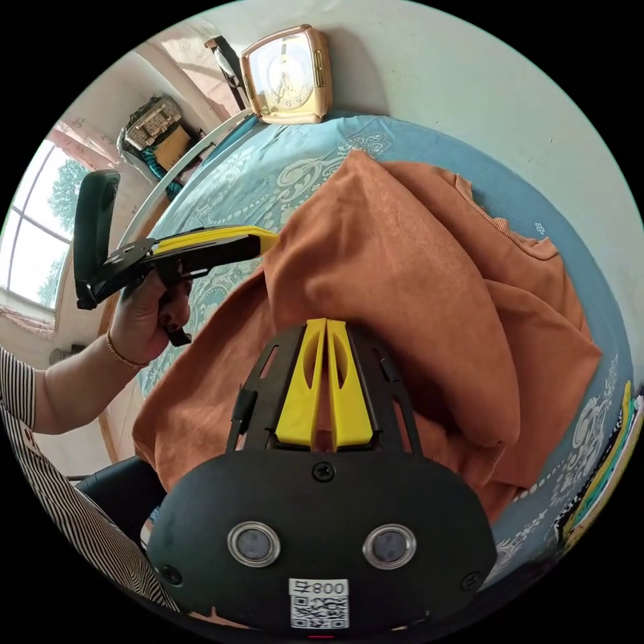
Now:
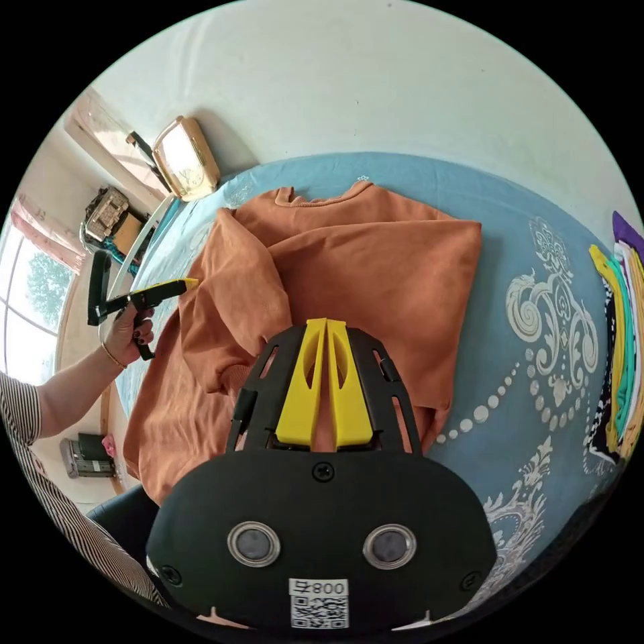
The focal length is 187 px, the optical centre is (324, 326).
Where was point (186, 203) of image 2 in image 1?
[267, 125]
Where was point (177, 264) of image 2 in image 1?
[250, 199]
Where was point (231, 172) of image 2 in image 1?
[348, 109]
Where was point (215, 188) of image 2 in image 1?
[320, 119]
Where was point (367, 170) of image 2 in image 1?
[542, 219]
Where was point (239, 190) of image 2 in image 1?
[365, 135]
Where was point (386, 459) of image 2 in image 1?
on the gripper
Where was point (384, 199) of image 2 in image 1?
[565, 282]
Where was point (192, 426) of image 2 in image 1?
hidden
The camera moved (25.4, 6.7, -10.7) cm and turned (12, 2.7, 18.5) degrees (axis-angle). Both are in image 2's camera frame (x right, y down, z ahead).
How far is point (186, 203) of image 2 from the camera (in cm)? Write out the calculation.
In image 1: (267, 125)
Lens distortion: too large to triangulate
Estimated depth ~ 74.4 cm
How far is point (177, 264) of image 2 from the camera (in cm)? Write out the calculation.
In image 1: (250, 199)
Lens distortion: too large to triangulate
Estimated depth ~ 54.3 cm
